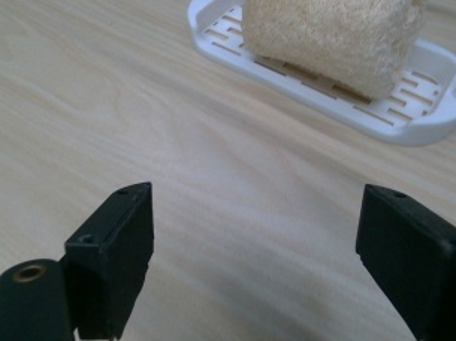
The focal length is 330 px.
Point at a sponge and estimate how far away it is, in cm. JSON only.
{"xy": [346, 39], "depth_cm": 13.7}
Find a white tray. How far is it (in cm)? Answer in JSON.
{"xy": [392, 123], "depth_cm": 16.6}
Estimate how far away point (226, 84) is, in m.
0.186
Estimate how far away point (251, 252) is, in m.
0.136
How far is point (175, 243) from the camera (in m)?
0.139
